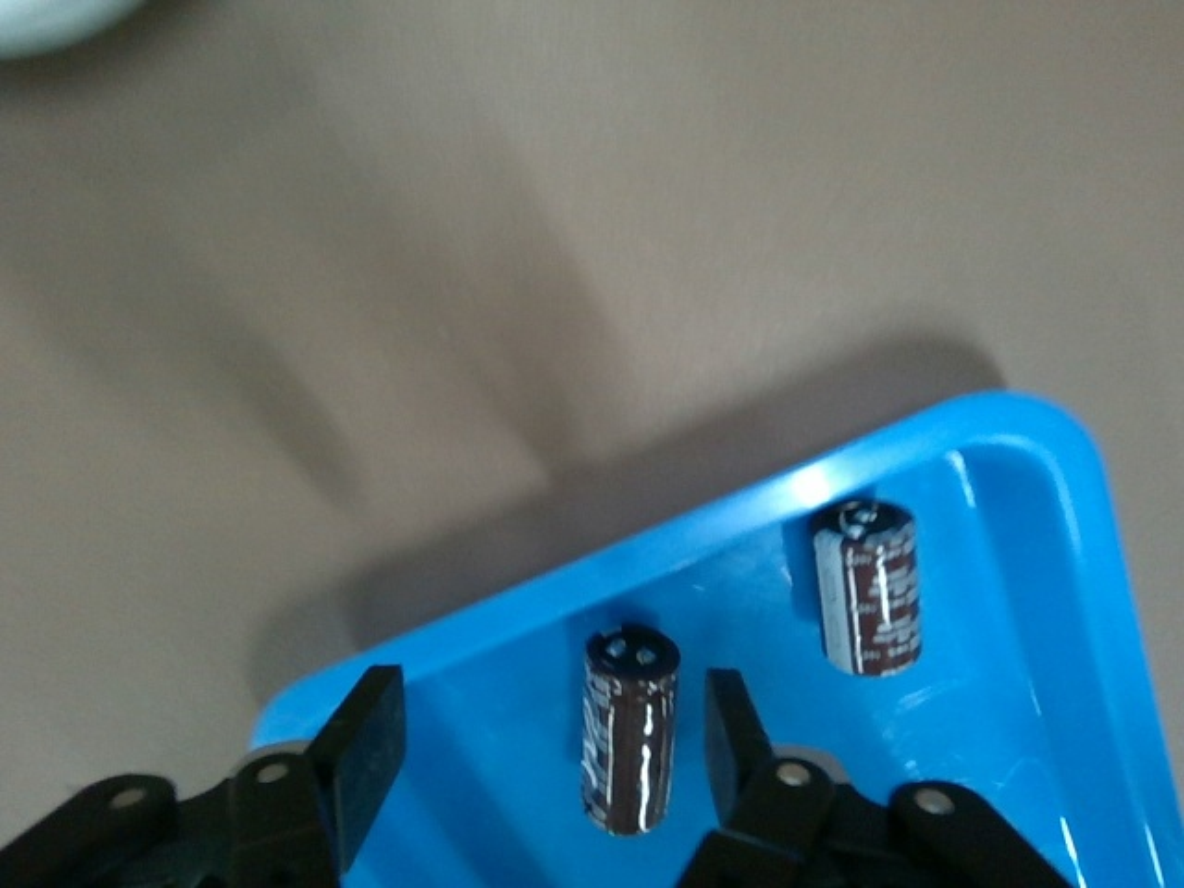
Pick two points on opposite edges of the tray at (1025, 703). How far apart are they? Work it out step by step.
True span ≈ 22.0 cm
Edge pixels: (391, 640), (1140, 640)
Apparent span = 1140 - 391 = 749 px
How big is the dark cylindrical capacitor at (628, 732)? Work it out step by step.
True span ≈ 6.8 cm
Edge pixels: (624, 835), (634, 624)
Apparent span = √((634 - 624)² + (835 - 624)²) = 211 px
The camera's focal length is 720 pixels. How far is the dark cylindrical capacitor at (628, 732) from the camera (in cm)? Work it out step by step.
Distance = focal length · true span / apparent span = 720 · 6.8 / 211 = 23.2 cm
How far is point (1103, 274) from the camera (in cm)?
20.7
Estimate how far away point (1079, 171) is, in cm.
19.7
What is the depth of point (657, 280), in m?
0.203
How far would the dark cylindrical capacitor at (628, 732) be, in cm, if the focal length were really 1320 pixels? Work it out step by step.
Distance = focal length · true span / apparent span = 1320 · 6.8 / 211 = 42.5 cm
